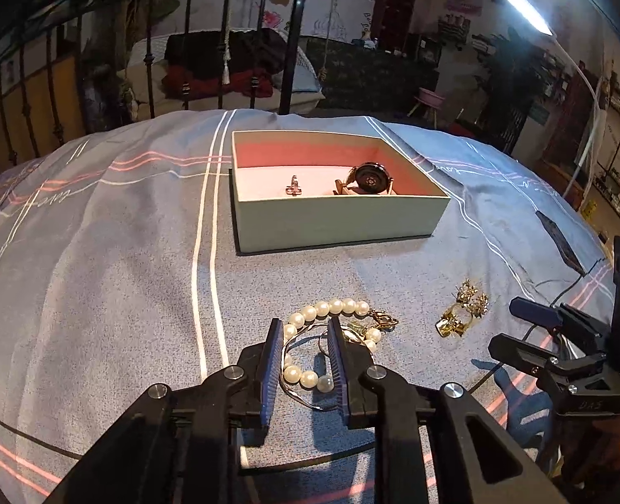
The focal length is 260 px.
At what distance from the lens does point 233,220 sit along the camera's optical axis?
22.1 centimetres

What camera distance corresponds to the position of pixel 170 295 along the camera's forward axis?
0.15m

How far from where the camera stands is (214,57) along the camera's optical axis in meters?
1.04

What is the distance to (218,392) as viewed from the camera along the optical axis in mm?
64

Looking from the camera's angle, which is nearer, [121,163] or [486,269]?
[486,269]

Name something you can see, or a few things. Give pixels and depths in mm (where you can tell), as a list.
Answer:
- box (336, 224): 203 mm
- pearl bracelet (328, 311)
- bed (99, 291): 137 mm
- small ring (293, 186)
- thin silver bangle (302, 394)
- watch (369, 178): 275 mm

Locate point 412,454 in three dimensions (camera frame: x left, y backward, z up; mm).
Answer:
(-24, -41, -46)

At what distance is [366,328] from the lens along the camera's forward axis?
0.16 m

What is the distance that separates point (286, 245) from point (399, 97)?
3.05 metres

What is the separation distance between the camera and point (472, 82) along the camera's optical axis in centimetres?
203.7

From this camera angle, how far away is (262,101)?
3.789 feet

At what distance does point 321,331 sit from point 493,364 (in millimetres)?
132

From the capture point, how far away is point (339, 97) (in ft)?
7.19

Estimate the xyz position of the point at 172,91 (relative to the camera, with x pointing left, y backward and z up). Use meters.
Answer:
(0.714, -1.001, 0.849)

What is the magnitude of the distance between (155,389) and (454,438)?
0.09m

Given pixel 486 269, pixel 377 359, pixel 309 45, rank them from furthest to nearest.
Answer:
pixel 309 45
pixel 486 269
pixel 377 359

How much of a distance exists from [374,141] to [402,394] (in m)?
0.33

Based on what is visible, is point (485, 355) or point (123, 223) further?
point (123, 223)
